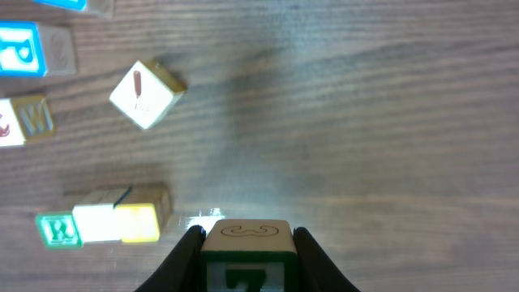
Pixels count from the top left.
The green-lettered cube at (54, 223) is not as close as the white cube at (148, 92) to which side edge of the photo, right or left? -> right
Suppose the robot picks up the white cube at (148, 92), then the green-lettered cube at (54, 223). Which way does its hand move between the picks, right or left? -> left
